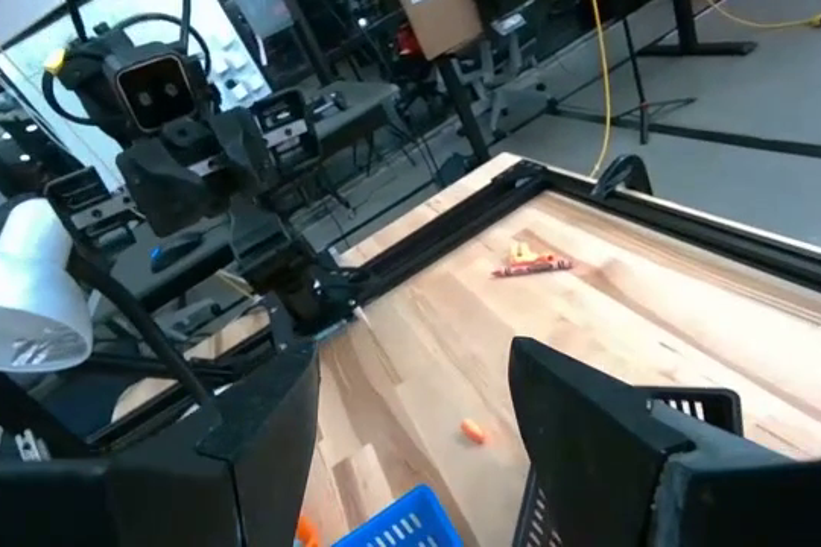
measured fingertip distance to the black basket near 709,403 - 28cm.
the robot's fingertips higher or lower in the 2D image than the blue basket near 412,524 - Higher.
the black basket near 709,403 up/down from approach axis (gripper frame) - 12cm down.
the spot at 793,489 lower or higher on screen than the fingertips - Lower.
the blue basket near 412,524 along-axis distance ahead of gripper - 16cm.
